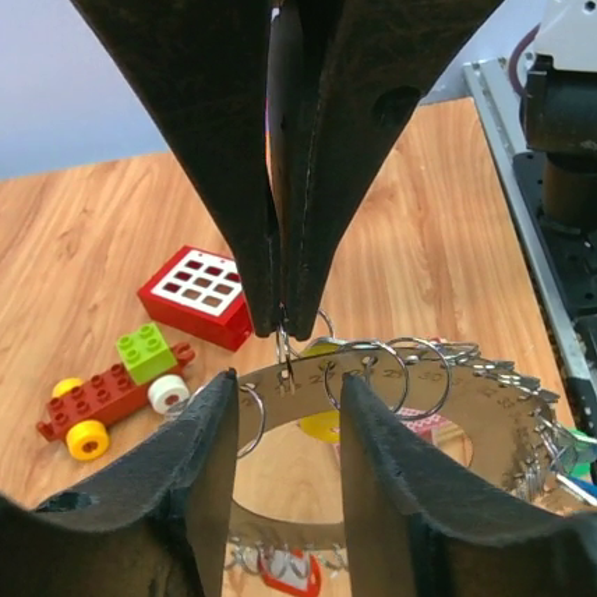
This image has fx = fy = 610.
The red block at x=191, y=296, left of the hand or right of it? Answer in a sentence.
The answer is left.
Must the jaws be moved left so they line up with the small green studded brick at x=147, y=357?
Yes
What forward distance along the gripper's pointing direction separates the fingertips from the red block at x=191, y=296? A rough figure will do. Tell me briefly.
Looks like 9 inches.
